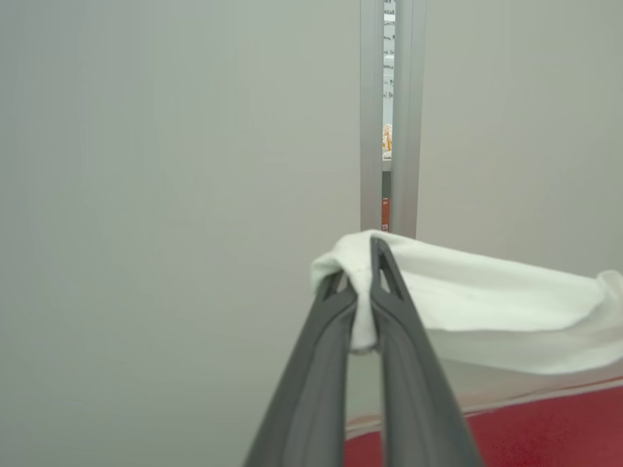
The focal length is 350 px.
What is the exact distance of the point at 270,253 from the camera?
0.451 m

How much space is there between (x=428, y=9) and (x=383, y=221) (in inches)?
10.71

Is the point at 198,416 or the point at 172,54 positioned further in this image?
the point at 198,416

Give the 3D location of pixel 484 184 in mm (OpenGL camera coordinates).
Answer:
(247, 70, -458)

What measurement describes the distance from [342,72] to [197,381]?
447mm

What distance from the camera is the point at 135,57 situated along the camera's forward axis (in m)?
0.389

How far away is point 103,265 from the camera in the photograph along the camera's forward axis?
436 millimetres

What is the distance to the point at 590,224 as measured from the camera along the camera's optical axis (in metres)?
0.488

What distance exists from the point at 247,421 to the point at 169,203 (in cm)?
32.4

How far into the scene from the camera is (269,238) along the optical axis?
0.447 meters

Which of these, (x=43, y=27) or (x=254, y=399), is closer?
(x=43, y=27)

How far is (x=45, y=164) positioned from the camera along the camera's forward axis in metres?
0.407

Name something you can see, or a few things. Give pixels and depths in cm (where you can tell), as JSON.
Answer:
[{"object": "metal frame strip", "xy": [407, 109], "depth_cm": 42.2}, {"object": "garment", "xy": [503, 303]}]

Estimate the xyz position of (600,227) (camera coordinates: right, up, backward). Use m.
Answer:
(0.465, 0.010, -0.491)

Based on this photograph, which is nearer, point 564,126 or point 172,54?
point 172,54

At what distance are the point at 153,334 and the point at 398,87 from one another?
44.4 cm

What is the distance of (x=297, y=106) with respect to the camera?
0.415 m

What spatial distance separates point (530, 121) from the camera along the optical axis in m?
0.444
